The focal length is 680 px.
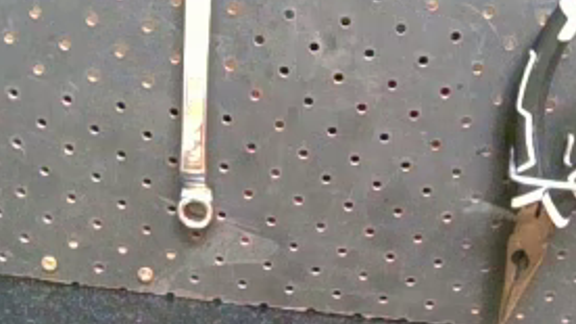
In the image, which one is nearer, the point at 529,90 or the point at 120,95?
the point at 529,90

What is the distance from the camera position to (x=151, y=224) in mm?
366

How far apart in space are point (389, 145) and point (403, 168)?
0.56 inches

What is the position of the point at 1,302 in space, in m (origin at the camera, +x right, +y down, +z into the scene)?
(-0.151, 0.075, 0.363)

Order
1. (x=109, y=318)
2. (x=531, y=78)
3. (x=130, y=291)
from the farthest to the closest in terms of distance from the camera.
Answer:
(x=130, y=291) > (x=109, y=318) > (x=531, y=78)

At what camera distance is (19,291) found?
0.372 meters

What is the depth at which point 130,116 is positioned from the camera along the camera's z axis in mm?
347

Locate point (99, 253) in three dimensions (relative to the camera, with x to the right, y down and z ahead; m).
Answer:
(-0.102, 0.051, 0.374)

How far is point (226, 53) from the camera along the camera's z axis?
33.3cm

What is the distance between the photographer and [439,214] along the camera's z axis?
0.350 m

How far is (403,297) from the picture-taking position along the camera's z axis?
0.368 metres

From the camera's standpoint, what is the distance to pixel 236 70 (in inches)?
13.20

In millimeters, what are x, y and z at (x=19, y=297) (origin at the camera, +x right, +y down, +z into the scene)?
(-143, 73, 368)

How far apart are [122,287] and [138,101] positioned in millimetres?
107

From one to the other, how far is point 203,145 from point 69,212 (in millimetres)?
84

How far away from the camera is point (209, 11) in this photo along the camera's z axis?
0.327m

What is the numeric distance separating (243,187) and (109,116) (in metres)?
0.074

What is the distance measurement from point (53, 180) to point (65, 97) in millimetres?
46

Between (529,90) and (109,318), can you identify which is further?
(109,318)

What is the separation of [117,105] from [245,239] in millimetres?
93

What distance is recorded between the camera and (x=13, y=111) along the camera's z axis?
0.352m

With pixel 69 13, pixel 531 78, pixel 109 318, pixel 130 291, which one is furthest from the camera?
pixel 130 291
